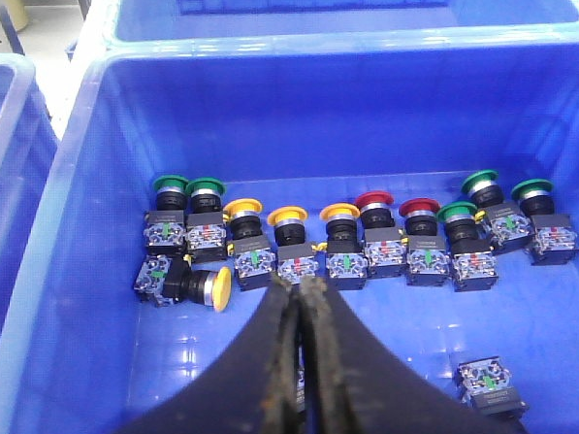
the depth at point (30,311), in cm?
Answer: 25.2 centimetres.
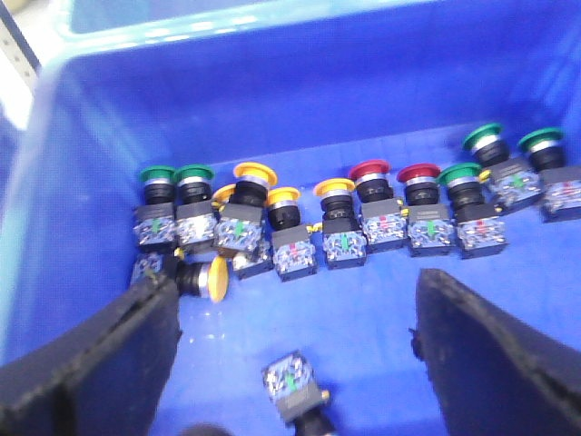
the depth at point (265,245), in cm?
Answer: 37.7 centimetres.
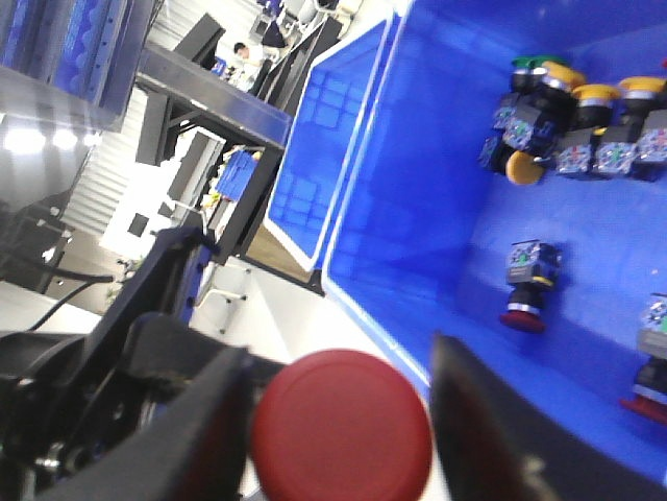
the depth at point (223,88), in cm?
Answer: 98.2 centimetres.
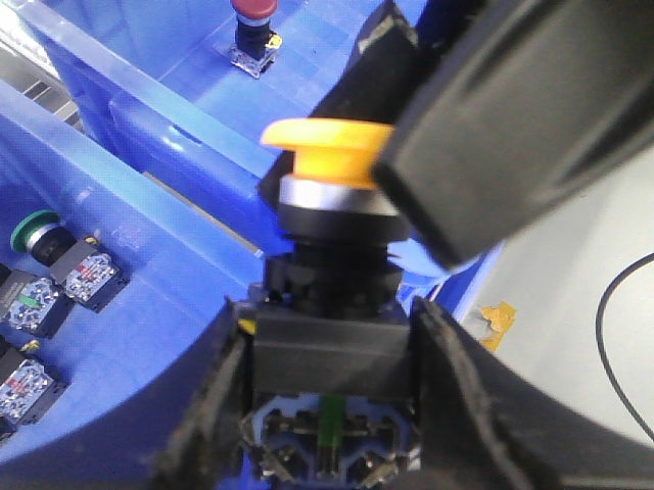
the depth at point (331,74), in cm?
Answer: 49.6 centimetres.
